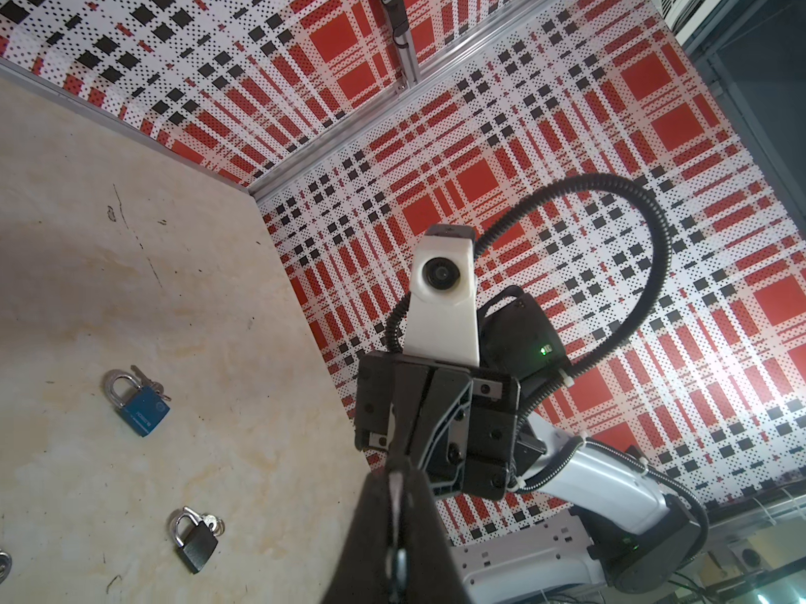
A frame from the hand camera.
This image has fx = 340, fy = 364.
Along its longest axis, how long is the smaller padlock at pixel <196, 547>? Answer in centimeters. A rough figure will do. Format: JSON -> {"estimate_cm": 5}
The smaller padlock at pixel <196, 547> is how far from the camera? Answer in centimeters. A rough figure will do. Format: JSON -> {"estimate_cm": 33}
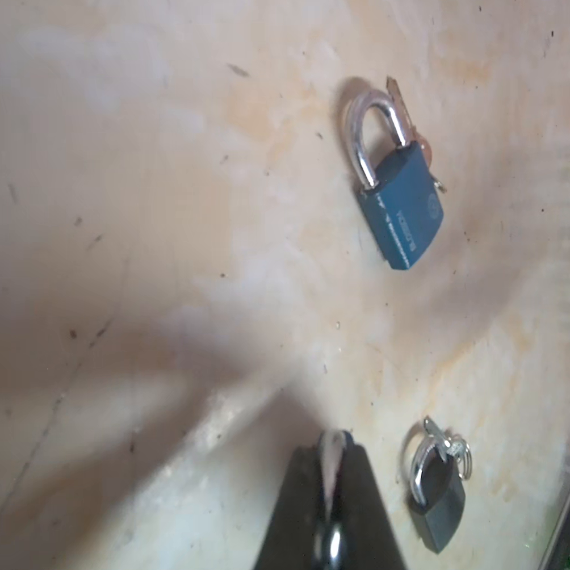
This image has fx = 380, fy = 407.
Along its longest axis, how long is the padlock at pixel <397, 195>? Answer in centimeters. A rough figure will do. Format: JSON -> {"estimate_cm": 6}
The padlock at pixel <397, 195> is how far from the camera? Answer in centimeters. A rough figure will do. Format: JSON -> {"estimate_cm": 14}
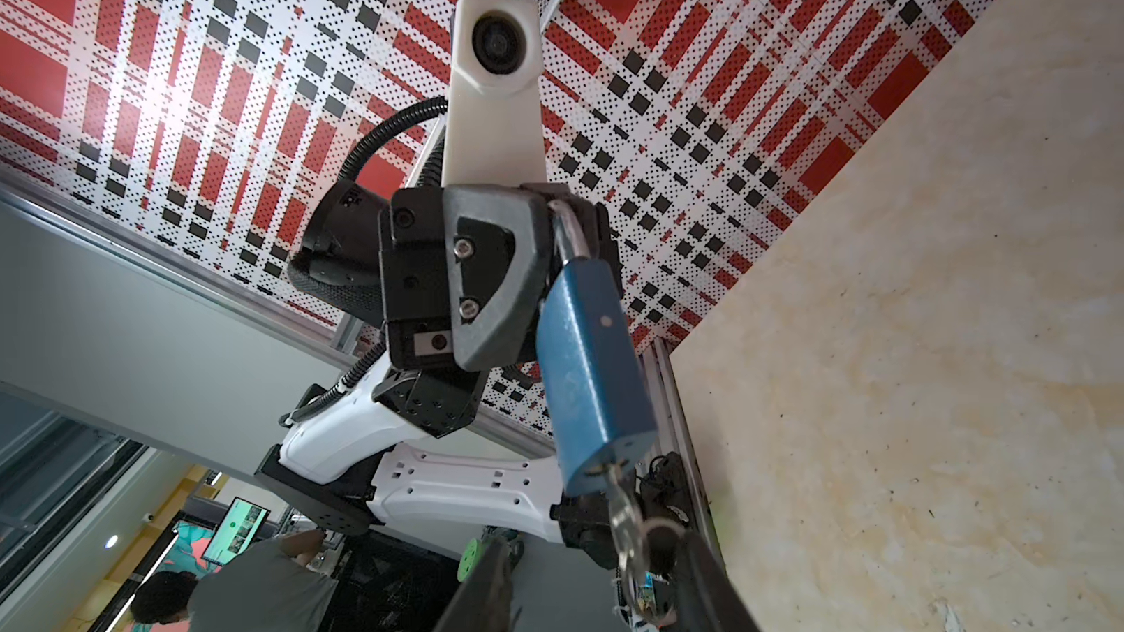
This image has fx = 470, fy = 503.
Along its longest axis, how long is the blue padlock? Answer in centimeters. A rough figure will do. Format: JSON -> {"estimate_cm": 6}
The blue padlock is how far from the camera? Answer in centimeters. A rough figure will do. Format: JSON -> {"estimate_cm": 9}
